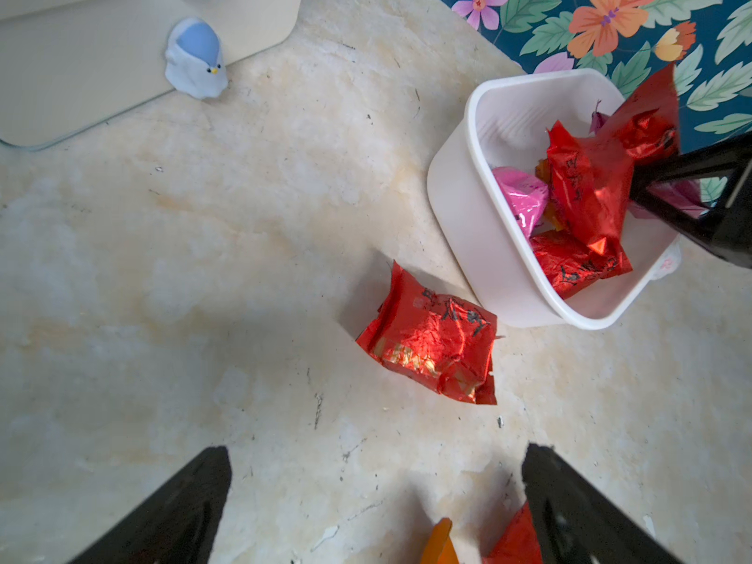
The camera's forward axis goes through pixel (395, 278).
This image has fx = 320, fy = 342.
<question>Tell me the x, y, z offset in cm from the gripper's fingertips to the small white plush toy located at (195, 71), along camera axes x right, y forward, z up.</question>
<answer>-9.3, 5.9, 14.8</answer>
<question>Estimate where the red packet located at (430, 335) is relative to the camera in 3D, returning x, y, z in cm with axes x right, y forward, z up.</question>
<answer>2.5, 17.2, -2.7</answer>
